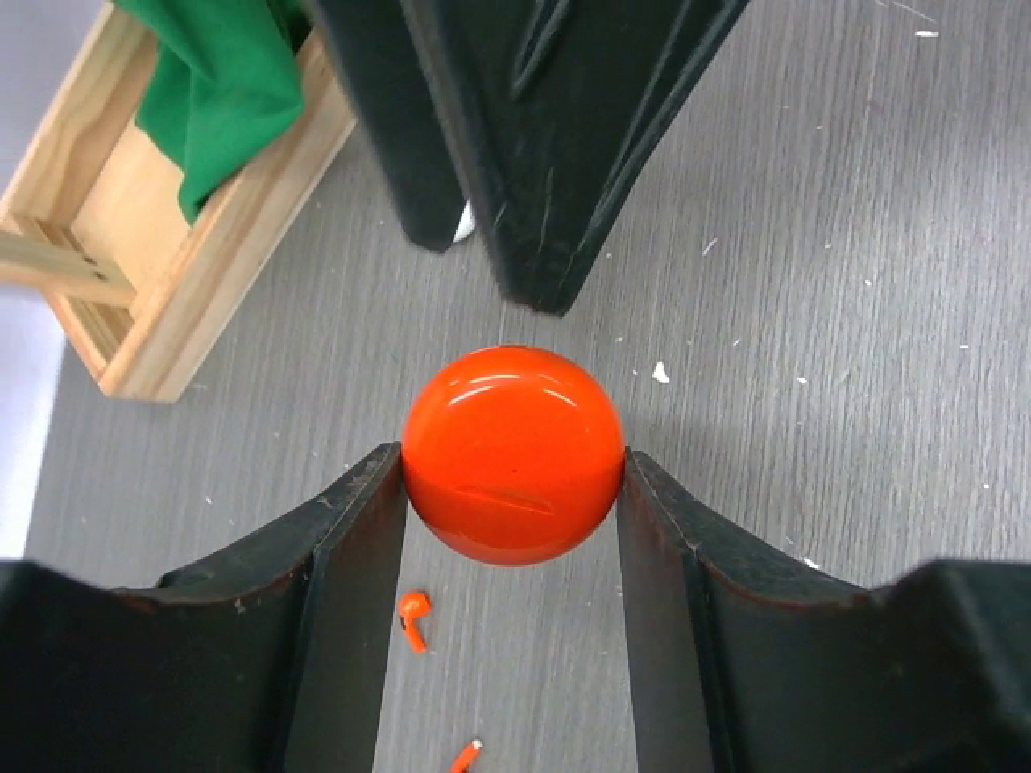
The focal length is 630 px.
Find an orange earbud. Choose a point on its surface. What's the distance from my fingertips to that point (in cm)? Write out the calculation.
Where the fingertips would meet: at (506, 461), depth ≈ 14.9 cm
Orange earbud: at (413, 604), depth ≈ 33.8 cm
Forward = object depth − fingertip depth = 33.8 − 14.9 = 18.9 cm
Right of the fingertips ≈ -5.3 cm
Down from the fingertips ≈ 9.9 cm
Distance = √(forward² + right² + down²) = √(18.9² + (-5.3)² + 9.9²) = 22.0 cm
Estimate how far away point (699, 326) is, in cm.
29.9
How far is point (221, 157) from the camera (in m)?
0.368
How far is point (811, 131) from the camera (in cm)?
28.7
